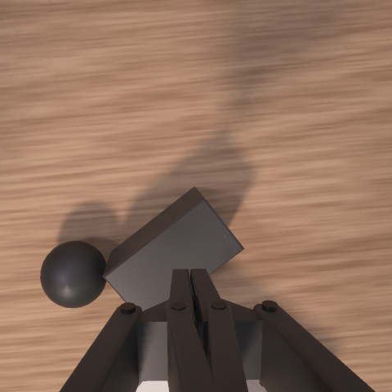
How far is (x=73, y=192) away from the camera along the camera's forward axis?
22.4 centimetres

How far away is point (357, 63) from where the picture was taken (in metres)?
0.23

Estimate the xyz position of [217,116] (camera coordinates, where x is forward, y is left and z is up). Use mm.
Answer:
(228, -12, 50)

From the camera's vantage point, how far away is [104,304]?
0.24 m

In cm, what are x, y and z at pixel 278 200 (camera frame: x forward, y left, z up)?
(24.1, -5.2, -0.3)

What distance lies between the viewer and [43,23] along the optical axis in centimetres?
20.6

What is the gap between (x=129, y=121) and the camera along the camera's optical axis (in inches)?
8.72

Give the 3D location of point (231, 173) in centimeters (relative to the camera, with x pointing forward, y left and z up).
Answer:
(23.4, -2.2, 1.4)

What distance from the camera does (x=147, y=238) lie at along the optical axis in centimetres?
19.4

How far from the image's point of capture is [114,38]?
213 mm

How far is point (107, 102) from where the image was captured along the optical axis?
21.8cm

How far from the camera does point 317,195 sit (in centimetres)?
24.4
